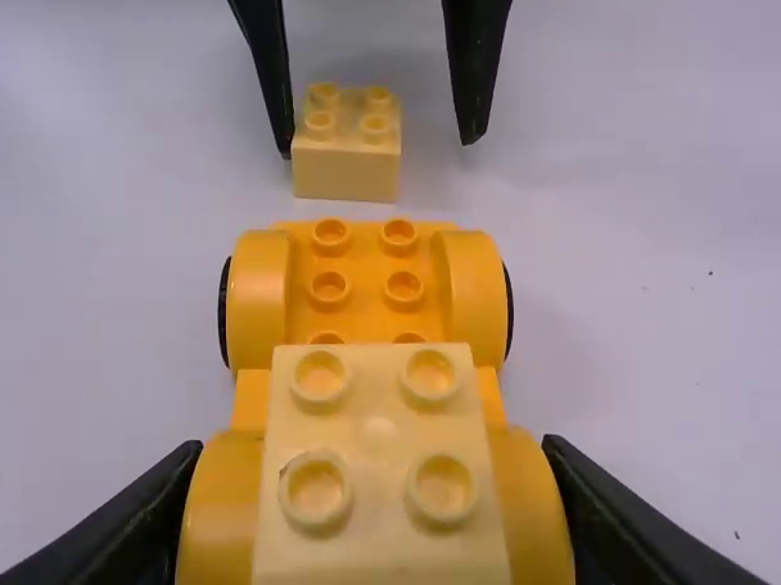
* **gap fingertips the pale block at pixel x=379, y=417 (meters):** 0.03
